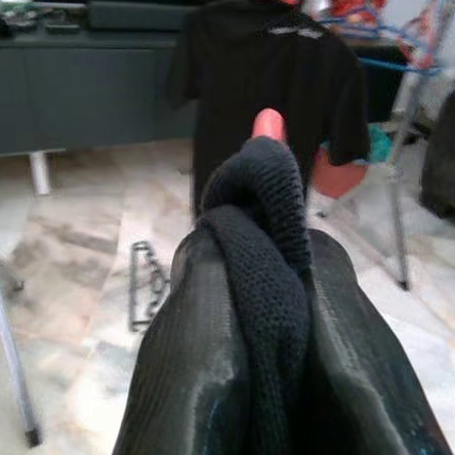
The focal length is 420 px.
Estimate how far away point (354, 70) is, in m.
0.826
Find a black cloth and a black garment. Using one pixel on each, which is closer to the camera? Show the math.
Black cloth: pixel (254, 207), depth ≈ 7.9 cm
Black garment: pixel (251, 55), depth ≈ 85.7 cm
Compare the depths: 7.9 < 85.7
Answer: black cloth
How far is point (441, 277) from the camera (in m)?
1.335
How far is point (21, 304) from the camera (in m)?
1.066
